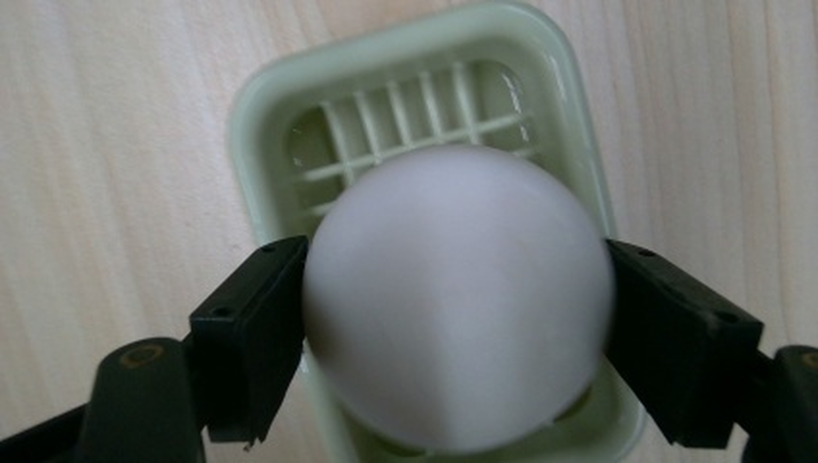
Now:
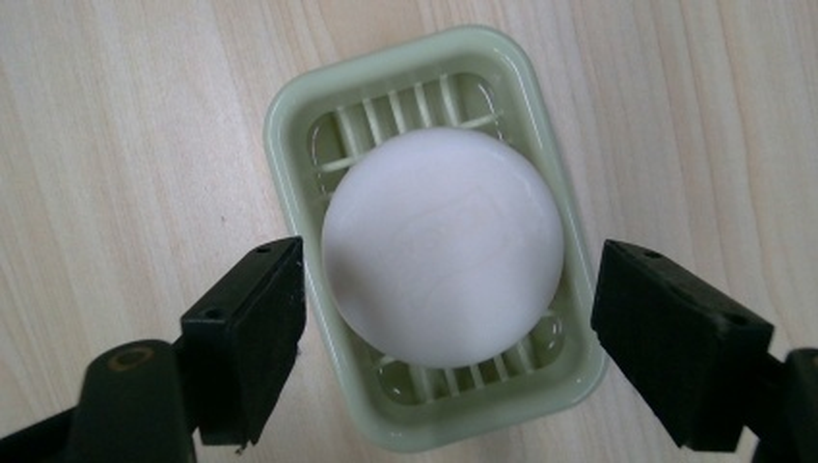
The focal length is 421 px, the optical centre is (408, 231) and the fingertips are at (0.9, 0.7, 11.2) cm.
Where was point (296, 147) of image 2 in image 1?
[269, 152]
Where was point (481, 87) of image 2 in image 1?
[505, 78]
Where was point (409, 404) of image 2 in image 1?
[405, 455]
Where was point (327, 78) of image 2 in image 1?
[310, 66]
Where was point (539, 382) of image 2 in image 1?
[563, 439]
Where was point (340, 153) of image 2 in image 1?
[328, 156]
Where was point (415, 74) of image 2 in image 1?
[423, 61]
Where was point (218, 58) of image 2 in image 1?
[177, 27]
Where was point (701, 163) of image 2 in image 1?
[765, 171]
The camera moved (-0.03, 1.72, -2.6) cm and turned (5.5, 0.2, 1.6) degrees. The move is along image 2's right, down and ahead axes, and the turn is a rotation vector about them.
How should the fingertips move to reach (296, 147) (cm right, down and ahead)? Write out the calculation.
Same point in image 1: (269, 152)
Lens distortion: small
Without the rotation = (269, 152) rotated by (-5.5, -0.2, -1.6) degrees = (268, 197)
Shift in y = 197 - 147 = 50 px
Pixels from centre = 197 - 231 = -34 px
Depth = (focal length * move down - pixels from centre * move ahead) / shift = (421 * 1.72 - (-34) * (-2.6)) / 50 = (724.12 - 88.4) / 50 = 635.72 / 50 = 12.7 cm
Right of the camera = (x - centre x) * depth / focal length = (296 - 408) * 12.7 / 421 = -3.4 cm
Down from the camera = (y - centre y) * depth / focal length = (147 - 231) * 12.7 / 421 = -2.5 cm
Offset = (right, down, depth) - fingertips = (-3.4, -2.5, 12.7) - (0.9, 0.7, 11.2) = (-4.3, -3.2, 1.5) cm
Would closing now pinch that exact spot? no
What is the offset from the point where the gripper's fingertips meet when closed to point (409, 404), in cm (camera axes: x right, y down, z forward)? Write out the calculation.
Same point in image 1: (405, 455)
Lens distortion: small
Without the rotation = (405, 455) rotated by (-5.5, -0.2, -1.6) degrees = (411, 510)
Shift in y = 510 - 404 = 106 px
Pixels from centre = 510 - 231 = 279 px
Depth = (focal length * move down - pixels from centre * move ahead) / shift = (421 * 1.72 - 279 * (-2.6)) / 106 = (724.12 - (-725.4)) / 106 = 1449.52 / 106 = 13.7 cm
Right of the camera = (x - centre x) * depth / focal length = (409 - 408) * 13.7 / 421 = 0.0 cm
Down from the camera = (y - centre y) * depth / focal length = (404 - 231) * 13.7 / 421 = 5.6 cm
Offset = (right, down, depth) - fingertips = (0.0, 5.6, 13.7) - (0.9, 0.7, 11.2) = (-0.9, 4.9, 2.5) cm
Would closing now pinch that exact spot? no
